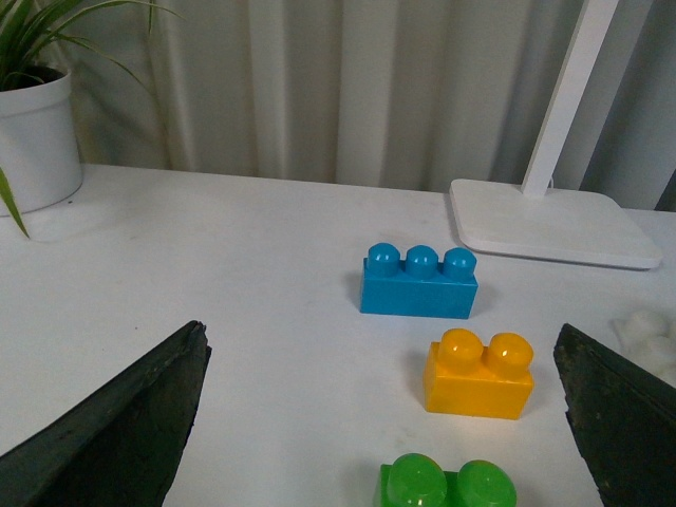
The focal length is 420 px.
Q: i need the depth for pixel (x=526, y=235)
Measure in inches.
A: Depth: 18.4 in.
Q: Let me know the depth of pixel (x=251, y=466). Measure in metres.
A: Around 0.255 m.
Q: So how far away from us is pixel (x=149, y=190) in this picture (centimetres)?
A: Its depth is about 55.3 cm.
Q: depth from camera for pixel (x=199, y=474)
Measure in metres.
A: It's 0.249 m away.
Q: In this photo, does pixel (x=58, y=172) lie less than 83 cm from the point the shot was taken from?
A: yes
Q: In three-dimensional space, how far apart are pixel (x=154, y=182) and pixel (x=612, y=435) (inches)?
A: About 23.5 in.
